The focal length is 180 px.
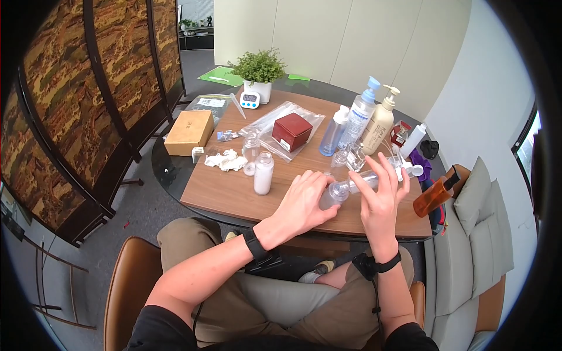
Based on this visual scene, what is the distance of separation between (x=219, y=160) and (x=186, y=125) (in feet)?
0.578

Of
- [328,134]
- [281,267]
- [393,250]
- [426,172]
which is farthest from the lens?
[281,267]

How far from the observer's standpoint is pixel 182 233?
0.346 m

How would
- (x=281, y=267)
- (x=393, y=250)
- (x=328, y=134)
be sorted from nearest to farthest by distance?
1. (x=393, y=250)
2. (x=328, y=134)
3. (x=281, y=267)

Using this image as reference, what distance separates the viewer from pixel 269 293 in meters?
0.510

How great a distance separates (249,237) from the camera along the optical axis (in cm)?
30.1

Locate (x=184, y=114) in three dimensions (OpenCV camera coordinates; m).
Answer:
(-0.285, -0.200, 0.519)

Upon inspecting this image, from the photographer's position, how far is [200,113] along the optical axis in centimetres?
52.0

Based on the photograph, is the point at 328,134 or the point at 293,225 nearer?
the point at 293,225

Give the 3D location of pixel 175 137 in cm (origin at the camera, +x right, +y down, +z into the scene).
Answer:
(-27.5, -10.7, 45.6)

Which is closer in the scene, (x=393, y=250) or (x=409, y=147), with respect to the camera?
(x=393, y=250)

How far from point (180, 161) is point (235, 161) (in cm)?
17.7

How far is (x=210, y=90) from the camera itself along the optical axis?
1.903m

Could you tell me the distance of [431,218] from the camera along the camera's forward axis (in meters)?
0.439

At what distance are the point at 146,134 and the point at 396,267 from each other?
1792mm

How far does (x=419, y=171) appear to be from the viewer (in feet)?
1.605

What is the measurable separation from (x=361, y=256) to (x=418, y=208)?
0.288 metres

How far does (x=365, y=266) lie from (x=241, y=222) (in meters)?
0.298

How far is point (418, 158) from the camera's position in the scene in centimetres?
57.4

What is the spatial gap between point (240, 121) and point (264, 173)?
28.6 centimetres

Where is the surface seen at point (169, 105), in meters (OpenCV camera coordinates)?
(-0.946, -0.641, 1.378)

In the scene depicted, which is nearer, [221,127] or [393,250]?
[393,250]

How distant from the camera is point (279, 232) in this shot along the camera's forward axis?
307 millimetres
